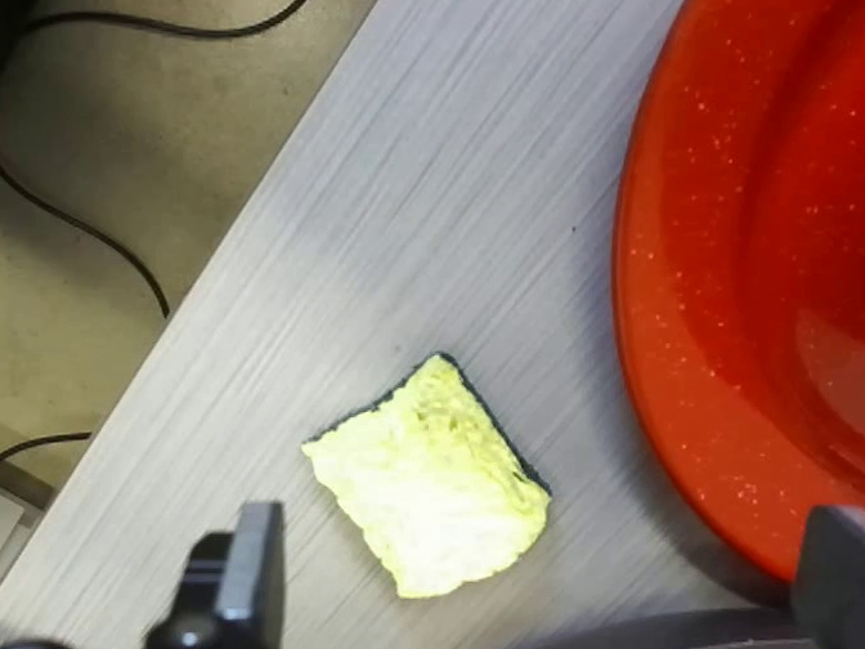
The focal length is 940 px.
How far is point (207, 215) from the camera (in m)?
1.19
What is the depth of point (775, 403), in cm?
27.5
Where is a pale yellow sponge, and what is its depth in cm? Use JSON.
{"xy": [417, 465], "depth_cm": 27.7}
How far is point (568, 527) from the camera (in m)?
0.31
